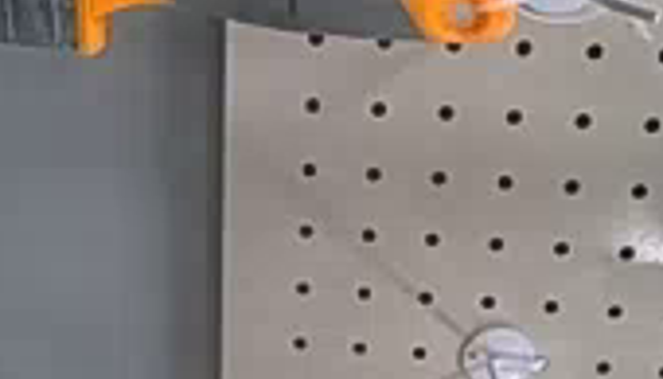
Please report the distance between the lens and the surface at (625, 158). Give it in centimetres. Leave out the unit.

37.9

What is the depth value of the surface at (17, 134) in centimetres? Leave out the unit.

41.5

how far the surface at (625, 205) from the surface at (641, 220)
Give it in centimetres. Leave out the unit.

1.0

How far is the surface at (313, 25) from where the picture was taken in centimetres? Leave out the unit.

28.1

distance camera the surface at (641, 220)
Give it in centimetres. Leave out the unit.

38.7

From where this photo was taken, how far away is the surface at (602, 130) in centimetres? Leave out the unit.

37.7

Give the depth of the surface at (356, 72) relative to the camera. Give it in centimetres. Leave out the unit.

37.4

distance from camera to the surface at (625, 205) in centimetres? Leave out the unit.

38.5

